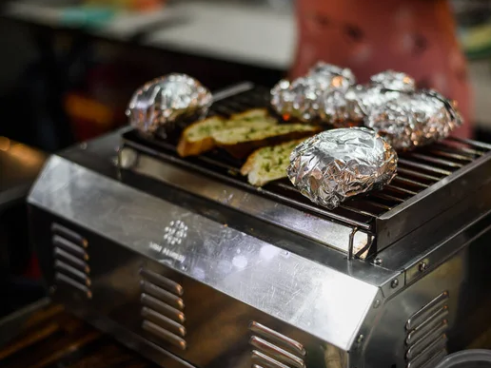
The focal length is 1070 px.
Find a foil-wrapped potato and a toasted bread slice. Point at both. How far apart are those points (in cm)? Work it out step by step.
Foil-wrapped potato: at (342, 164), depth ≈ 92.0 cm
Toasted bread slice: at (260, 137), depth ≈ 104.8 cm
Offset across the image ≈ 7.9 cm
Depth offset = 104.8 - 92.0 = 12.8 cm
Straight-line distance = √(offset across the image² + depth offset²) = √(7.9² + 12.8²) = 15.0 cm
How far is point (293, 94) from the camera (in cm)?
110.3
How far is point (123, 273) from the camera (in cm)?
104.1
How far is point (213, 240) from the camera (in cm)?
97.7
